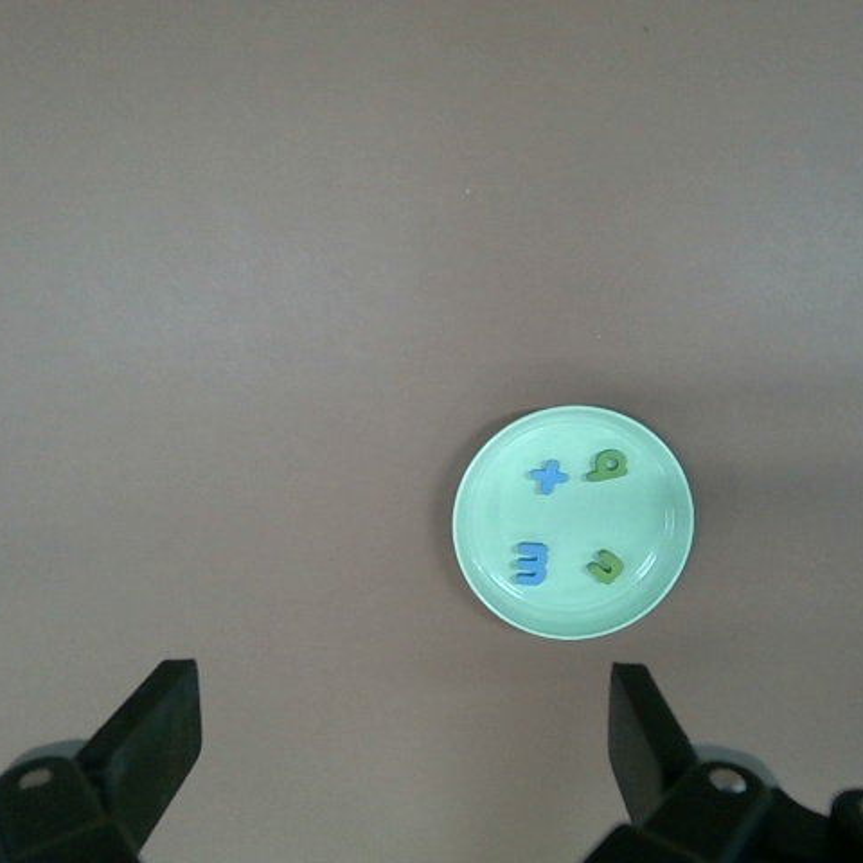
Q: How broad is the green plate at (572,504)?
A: 0.200 metres
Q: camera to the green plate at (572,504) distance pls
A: 0.600 metres
